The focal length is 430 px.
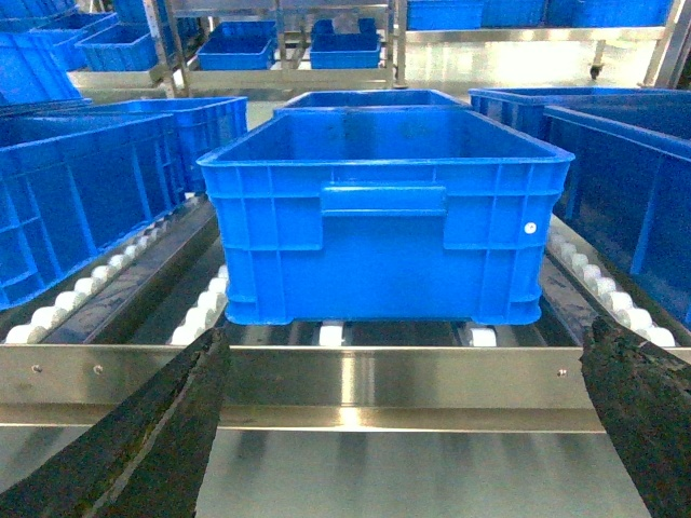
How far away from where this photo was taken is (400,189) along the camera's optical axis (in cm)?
35.1

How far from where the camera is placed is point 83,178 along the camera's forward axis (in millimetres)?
557

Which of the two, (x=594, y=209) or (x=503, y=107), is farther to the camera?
(x=503, y=107)

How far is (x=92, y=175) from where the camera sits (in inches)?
22.57

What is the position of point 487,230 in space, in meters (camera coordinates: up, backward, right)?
(0.034, -0.380, 0.116)

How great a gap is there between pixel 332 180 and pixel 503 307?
0.20 m

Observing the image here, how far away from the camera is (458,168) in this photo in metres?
0.35

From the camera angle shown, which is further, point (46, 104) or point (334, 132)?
point (46, 104)

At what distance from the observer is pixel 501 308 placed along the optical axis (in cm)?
42.0

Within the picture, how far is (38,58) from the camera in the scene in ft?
3.38

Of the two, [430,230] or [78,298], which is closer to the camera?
[430,230]

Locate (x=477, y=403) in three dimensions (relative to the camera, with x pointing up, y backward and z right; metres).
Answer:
(-0.122, -0.394, 0.112)

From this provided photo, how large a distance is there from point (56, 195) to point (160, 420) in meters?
0.56

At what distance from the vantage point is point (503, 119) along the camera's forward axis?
2.919 ft

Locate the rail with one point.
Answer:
(377, 372)

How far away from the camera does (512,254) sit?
1.288 ft

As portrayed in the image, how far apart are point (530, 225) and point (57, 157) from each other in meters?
0.53

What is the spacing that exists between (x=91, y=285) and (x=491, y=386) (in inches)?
19.23
